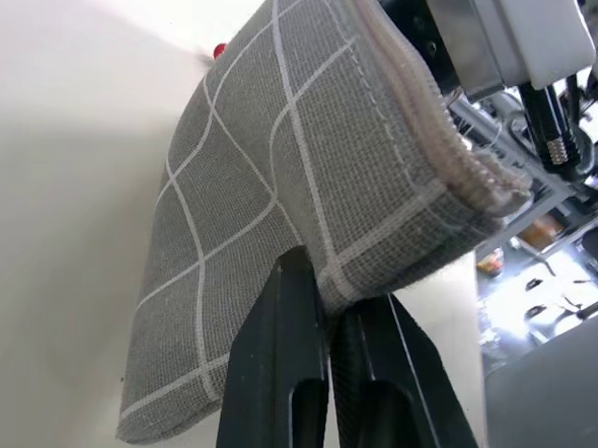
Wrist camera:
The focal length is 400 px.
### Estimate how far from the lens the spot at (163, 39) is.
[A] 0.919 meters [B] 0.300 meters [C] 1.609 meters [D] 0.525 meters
B

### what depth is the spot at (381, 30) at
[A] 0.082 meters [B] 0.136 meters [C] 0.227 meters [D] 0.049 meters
A

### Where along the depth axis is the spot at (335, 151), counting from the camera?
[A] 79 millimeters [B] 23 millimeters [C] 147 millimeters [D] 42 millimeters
A

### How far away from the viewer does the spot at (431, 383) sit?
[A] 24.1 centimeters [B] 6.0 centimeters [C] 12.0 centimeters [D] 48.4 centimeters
B

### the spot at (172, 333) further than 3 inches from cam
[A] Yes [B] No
A

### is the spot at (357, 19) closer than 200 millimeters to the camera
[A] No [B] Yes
B

